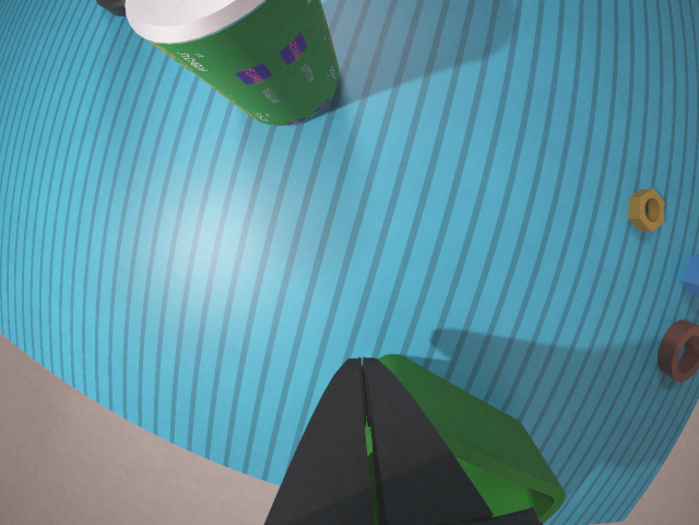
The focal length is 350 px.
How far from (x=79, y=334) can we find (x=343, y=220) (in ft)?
0.801

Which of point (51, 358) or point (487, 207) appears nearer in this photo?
point (487, 207)

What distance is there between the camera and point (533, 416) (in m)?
0.211

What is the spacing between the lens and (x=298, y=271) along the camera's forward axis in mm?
211

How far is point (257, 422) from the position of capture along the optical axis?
0.228 m

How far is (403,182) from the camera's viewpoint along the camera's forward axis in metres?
0.199

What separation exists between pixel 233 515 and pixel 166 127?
1708 millimetres

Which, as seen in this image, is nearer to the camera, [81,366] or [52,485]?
[81,366]

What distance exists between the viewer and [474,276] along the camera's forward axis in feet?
0.666

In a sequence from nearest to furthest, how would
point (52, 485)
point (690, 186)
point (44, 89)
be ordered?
point (690, 186), point (44, 89), point (52, 485)

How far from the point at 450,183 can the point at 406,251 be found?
4.8 centimetres

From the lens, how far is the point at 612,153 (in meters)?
0.184

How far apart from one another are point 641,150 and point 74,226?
17.10 inches

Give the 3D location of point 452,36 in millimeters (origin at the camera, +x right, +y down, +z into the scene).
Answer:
(65, -143, 185)

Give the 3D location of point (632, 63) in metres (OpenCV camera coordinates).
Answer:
(0.212, -0.148, 0.172)

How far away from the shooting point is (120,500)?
4.445 ft

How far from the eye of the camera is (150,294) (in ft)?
0.729
